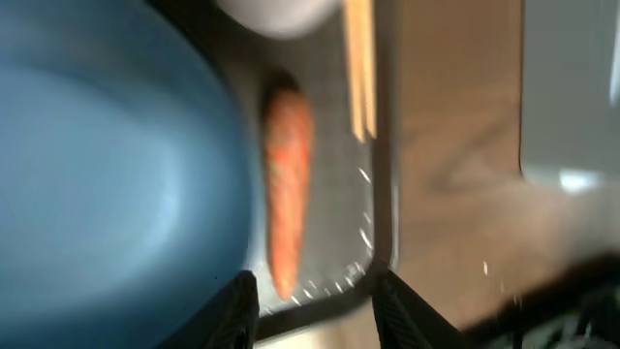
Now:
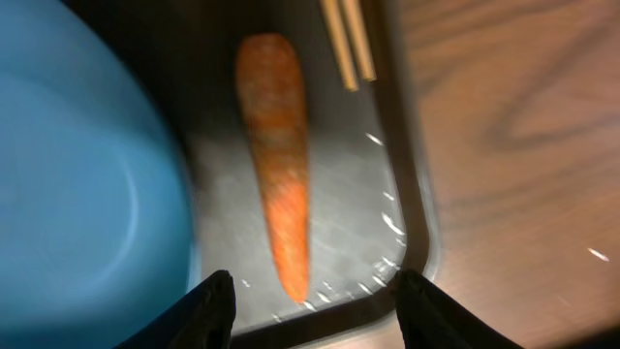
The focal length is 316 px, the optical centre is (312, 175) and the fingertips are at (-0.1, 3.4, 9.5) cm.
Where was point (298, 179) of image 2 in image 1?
[296, 206]
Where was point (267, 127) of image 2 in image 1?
[278, 162]
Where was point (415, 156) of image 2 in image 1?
[389, 191]
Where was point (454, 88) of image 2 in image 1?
[419, 148]
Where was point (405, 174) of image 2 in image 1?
[381, 204]
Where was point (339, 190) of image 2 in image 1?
[332, 210]
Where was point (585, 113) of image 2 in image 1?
[490, 175]
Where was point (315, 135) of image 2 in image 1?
[322, 167]
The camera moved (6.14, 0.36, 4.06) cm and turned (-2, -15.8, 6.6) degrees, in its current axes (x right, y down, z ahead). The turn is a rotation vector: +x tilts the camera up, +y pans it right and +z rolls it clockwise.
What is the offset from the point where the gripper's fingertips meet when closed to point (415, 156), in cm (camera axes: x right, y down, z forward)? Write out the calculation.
In image 1: (389, 191)
Lens distortion: small
Corrected for the turn = (389, 191) rotated by (2, 15.8, -6.6) degrees = (491, 166)
Parallax in x = 491 − 415 = 76 px
Pixels from centre = 491 − 312 = 179 px
Depth = (focal length × move right − pixels from centre × move ahead) / parallax = (316 × 6.14 − 179 × 4.06) / 76 = (1940.24 − 726.74) / 76 = 1213.5 / 76 = 16.0 cm
Right of the camera = (x − centre x) × depth / focal length = (415 − 312) × 16.0 / 316 = 5.2 cm
Down from the camera = (y − centre y) × depth / focal length = (156 − 175) × 16.0 / 316 = -1.0 cm
From the fingertips = (right, down, depth) − fingertips = (5.2, -1.0, 16.0) − (-0.1, 3.4, 9.5) = (5.3, -4.4, 6.5) cm
Between the fingers? no
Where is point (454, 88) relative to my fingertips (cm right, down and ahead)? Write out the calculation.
In image 1: (419, 148)
Lens distortion: small
Corrected for the turn = (419, 148) rotated by (2, 15.8, -6.6) degrees = (524, 112)
Parallax in x = 524 − 454 = 70 px
Pixels from centre = 524 − 312 = 212 px
Depth = (focal length × move right − pixels from centre × move ahead) / parallax = (316 × 6.14 − 212 × 4.06) / 70 = (1940.24 − 860.72) / 70 = 1079.52 / 70 = 15.4 cm
Right of the camera = (x − centre x) × depth / focal length = (454 − 312) × 15.4 / 316 = 6.9 cm
Down from the camera = (y − centre y) × depth / focal length = (88 − 175) × 15.4 / 316 = -4.2 cm
From the fingertips = (right, down, depth) − fingertips = (6.9, -4.2, 15.4) − (-0.1, 3.4, 9.5) = (7.0, -7.6, 5.9) cm
Between the fingers? no
